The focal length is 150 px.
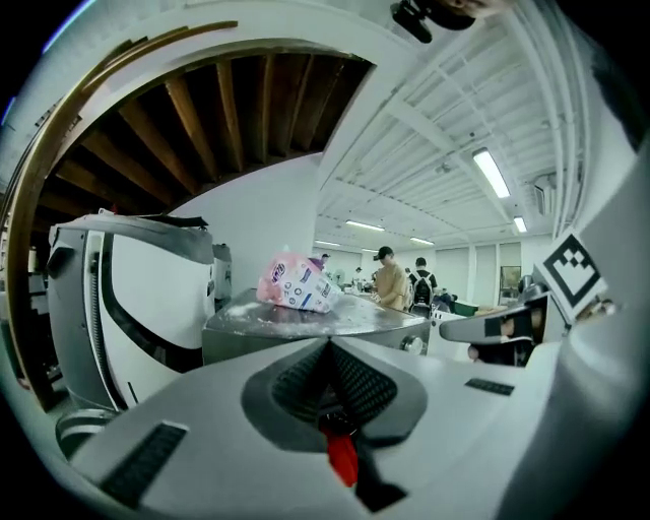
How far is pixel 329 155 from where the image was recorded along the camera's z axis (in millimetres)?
1632

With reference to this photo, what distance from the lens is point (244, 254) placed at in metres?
1.488

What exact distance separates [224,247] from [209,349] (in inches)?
43.02

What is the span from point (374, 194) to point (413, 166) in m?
1.003

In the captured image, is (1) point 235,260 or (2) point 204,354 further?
(1) point 235,260

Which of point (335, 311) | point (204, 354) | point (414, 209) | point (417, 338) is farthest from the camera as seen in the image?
point (414, 209)

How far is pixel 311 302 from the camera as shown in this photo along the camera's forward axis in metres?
0.441

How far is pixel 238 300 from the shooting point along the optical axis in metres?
0.449

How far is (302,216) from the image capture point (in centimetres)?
175.3

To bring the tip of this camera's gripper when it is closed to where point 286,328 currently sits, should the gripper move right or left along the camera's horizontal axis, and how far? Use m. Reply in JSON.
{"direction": "left", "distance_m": 0.084}

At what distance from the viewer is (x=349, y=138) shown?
133.7 cm

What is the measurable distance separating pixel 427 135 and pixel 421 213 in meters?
2.408

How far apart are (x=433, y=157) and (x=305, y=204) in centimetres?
184.3

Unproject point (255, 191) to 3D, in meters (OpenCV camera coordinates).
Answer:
(-0.754, -0.772, 1.494)

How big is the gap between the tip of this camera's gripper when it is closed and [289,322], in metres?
0.246

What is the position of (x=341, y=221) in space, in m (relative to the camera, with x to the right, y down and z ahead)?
(0.484, -1.168, 4.307)

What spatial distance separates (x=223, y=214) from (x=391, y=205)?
3113mm

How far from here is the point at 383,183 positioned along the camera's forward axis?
2.409 meters

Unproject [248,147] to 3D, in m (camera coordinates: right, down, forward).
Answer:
(-0.743, -1.116, 1.192)

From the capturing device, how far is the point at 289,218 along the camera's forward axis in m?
1.688

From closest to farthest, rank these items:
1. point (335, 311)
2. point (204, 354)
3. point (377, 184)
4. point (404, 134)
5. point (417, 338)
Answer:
point (204, 354), point (417, 338), point (335, 311), point (404, 134), point (377, 184)

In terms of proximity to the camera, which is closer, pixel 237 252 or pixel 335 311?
pixel 335 311

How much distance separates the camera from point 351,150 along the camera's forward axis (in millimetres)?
1517

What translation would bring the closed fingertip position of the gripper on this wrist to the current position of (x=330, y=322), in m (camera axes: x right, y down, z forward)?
(0.006, 0.091, 0.244)

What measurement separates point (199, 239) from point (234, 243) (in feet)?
3.568

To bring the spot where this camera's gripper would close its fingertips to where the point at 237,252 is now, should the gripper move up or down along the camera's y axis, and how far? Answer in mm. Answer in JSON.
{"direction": "up", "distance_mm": 157}

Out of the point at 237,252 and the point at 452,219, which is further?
the point at 452,219
